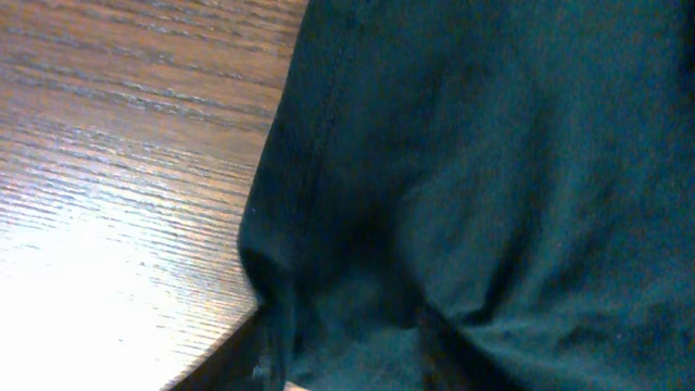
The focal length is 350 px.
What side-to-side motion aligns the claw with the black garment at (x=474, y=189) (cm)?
Right 3.5 cm
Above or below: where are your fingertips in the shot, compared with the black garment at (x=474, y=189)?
Below
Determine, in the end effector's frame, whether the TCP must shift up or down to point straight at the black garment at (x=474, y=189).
Up
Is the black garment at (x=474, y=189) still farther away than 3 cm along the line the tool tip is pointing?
No
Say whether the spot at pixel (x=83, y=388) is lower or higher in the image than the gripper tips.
Lower
